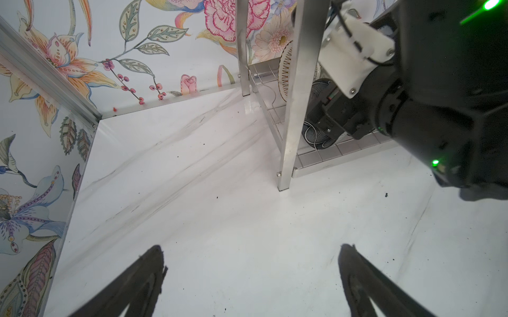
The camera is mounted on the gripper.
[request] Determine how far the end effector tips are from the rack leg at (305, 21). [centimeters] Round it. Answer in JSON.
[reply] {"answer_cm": 14}
